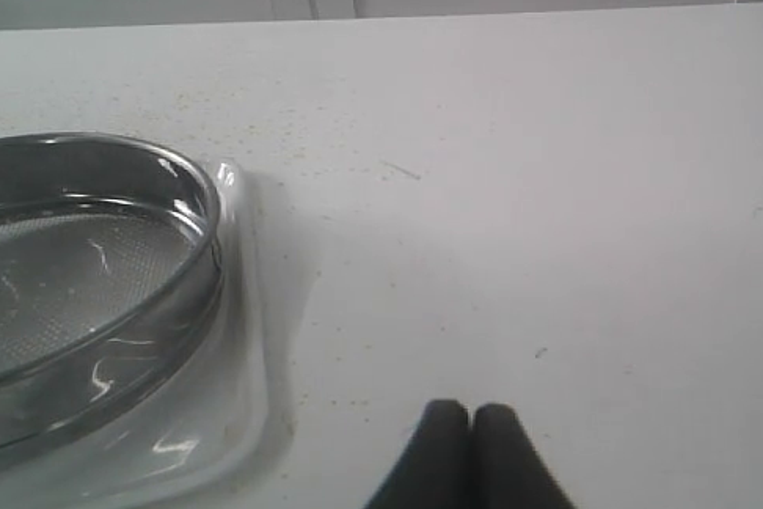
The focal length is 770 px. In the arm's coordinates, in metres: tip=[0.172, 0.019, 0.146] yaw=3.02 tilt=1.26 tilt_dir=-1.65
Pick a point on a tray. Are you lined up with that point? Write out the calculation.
Tray: at (240, 382)
Spot straight below the gripper: below the image
Offset right in the image ≈ -0.118 m
Offset up in the image ≈ 0.164 m
Image right, in the arm's axes = (cos(yaw), sin(yaw)) = (cos(3.02), sin(3.02)) = (-0.993, 0.121)
Image up, in the arm's axes = (-sin(yaw), cos(yaw)) = (-0.121, -0.993)
Move = offset right · image right + offset up · image up = -0.118 · (-0.993, 0.121) + 0.164 · (-0.121, -0.993) = (0.097, -0.177) m
Target = tip + move = (0.172, 0.019) + (0.097, -0.177) = (0.269, -0.158) m
Length of the move = √(0.097² + (-0.177)²) = 0.202 m
Lined up (within 0.02 m)? 0.202 ≥ 0.02, so no
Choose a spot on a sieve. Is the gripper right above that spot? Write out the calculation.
Sieve: at (80, 272)
Spot straight below the gripper: below the image
Offset right in the image ≈ -0.212 m
Offset up in the image ≈ 0.233 m
Image right, in the arm's axes = (cos(yaw), sin(yaw)) = (cos(3.02), sin(3.02)) = (-0.993, 0.121)
Image up, in the arm's axes = (-sin(yaw), cos(yaw)) = (-0.121, -0.993)
Move = offset right · image right + offset up · image up = -0.212 · (-0.993, 0.121) + 0.233 · (-0.121, -0.993) = (0.182, -0.257) m
Target = tip + move = (0.172, 0.019) + (0.182, -0.257) = (0.354, -0.238) m
Length of the move = √(0.182² + (-0.257)²) = 0.315 m
Lined up (within 0.02 m)? 0.315 ≥ 0.02, so no
